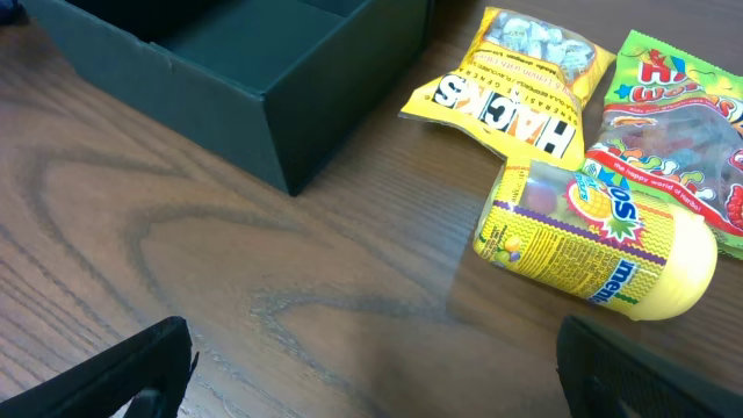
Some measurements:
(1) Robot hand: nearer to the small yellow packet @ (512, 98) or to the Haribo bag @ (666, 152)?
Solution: The small yellow packet.
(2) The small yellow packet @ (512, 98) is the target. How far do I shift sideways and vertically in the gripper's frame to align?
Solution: 0.088 m right, then 0.036 m up.
